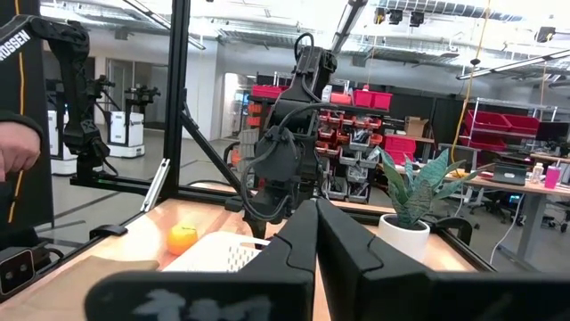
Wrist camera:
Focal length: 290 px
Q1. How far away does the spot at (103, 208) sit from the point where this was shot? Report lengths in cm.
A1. Roughly 268.1 cm.

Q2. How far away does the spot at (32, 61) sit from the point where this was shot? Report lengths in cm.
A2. Roughly 196.7 cm.

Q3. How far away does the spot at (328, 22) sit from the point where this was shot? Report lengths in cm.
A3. Roughly 441.2 cm.

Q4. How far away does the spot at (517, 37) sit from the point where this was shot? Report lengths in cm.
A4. Roughly 429.1 cm.

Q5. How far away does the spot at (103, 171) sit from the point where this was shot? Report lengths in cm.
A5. Roughly 81.8 cm.

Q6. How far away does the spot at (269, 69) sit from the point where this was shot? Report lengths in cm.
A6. Roughly 502.5 cm.

